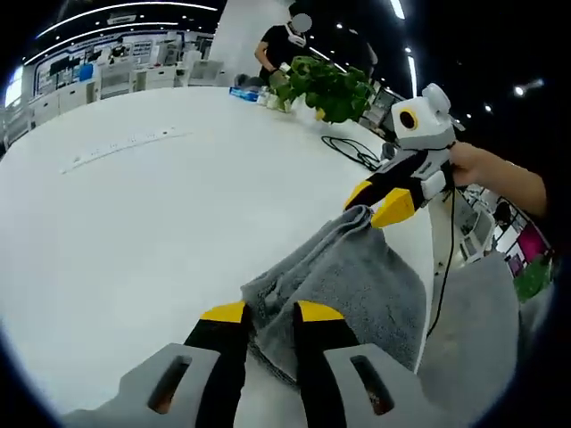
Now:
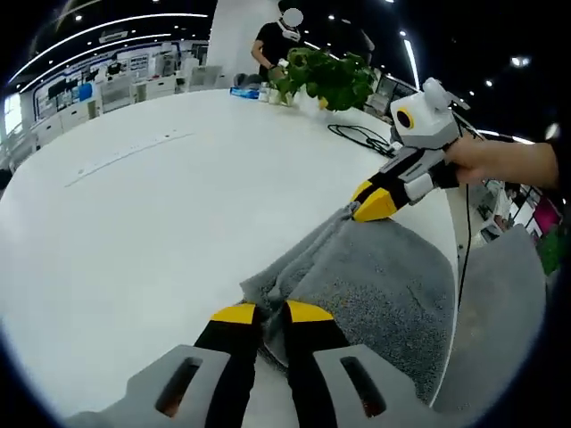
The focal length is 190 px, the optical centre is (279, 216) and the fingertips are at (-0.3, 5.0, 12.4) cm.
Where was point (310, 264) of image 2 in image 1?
[306, 273]
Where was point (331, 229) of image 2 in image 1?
[328, 239]
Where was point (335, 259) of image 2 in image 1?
[330, 269]
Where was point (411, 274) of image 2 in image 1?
[392, 291]
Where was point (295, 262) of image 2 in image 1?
[296, 268]
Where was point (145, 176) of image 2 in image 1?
[143, 173]
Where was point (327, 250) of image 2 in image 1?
[324, 260]
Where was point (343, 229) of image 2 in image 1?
[339, 240]
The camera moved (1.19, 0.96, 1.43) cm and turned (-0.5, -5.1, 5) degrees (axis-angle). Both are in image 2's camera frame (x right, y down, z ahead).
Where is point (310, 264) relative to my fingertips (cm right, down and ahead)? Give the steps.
In image 1: (306, 273)
Lens distortion: too large to triangulate
Depth by eye: about 14.0 cm
Right of the camera = (x - centre x) * depth / focal length = (310 - 279) * 14.0 / 190 = 2.3 cm
Down from the camera = (y - centre y) * depth / focal length = (264 - 216) * 14.0 / 190 = 3.5 cm
Offset = (right, down, depth) - fingertips = (2.3, 3.5, 14.0) - (-0.3, 5.0, 12.4) = (2.6, -1.5, 1.6) cm
Between the fingers? no
